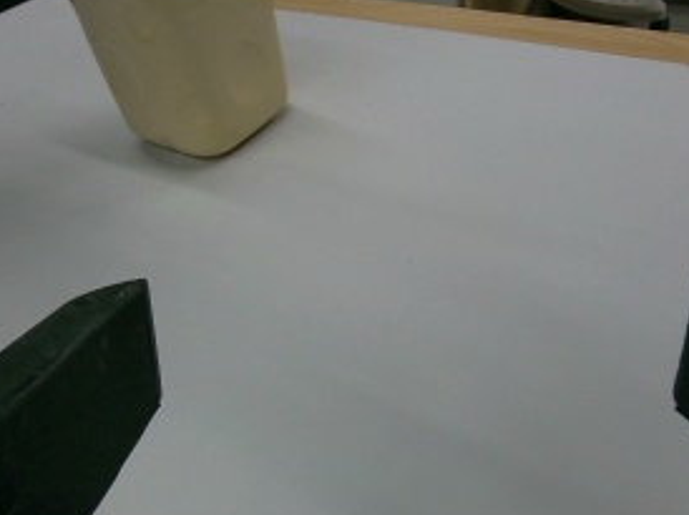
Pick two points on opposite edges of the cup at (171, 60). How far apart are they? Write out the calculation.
Actual span ≈ 9.9 cm
Endpoints: (96, 60), (282, 60)
Span in the image = 282 - 96 = 186 px
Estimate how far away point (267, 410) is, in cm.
19.5
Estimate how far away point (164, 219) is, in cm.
27.9
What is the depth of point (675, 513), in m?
0.158
